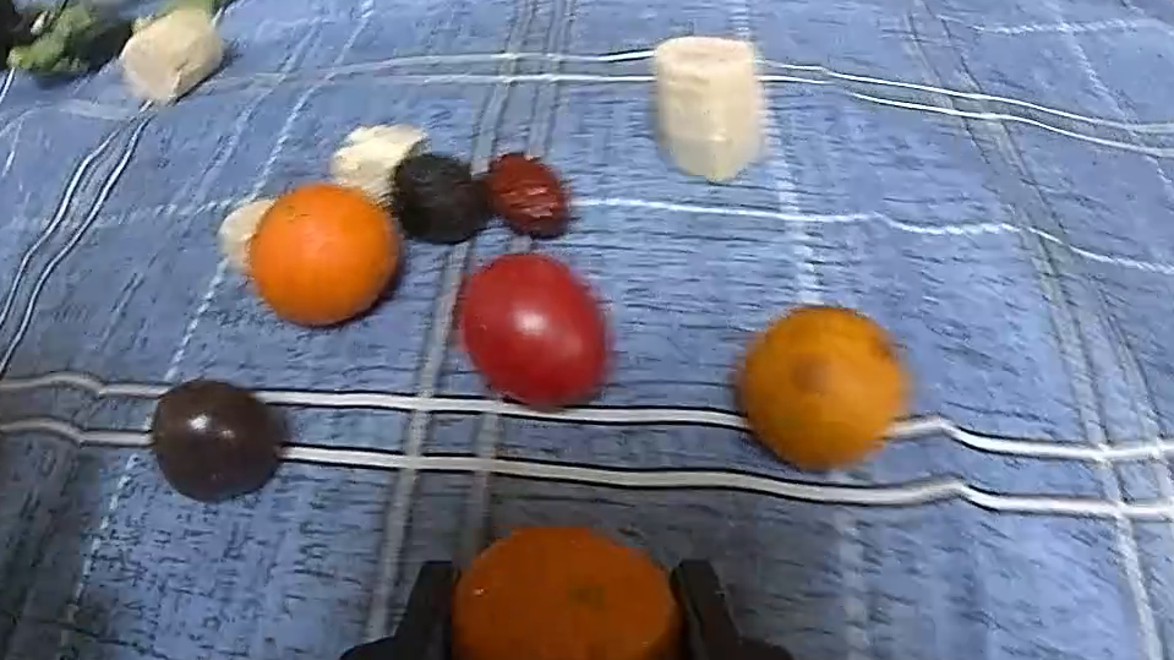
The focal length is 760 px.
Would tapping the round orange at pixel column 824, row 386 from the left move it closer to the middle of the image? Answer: No.
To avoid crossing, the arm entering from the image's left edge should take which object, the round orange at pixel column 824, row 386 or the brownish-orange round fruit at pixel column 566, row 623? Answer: The brownish-orange round fruit.
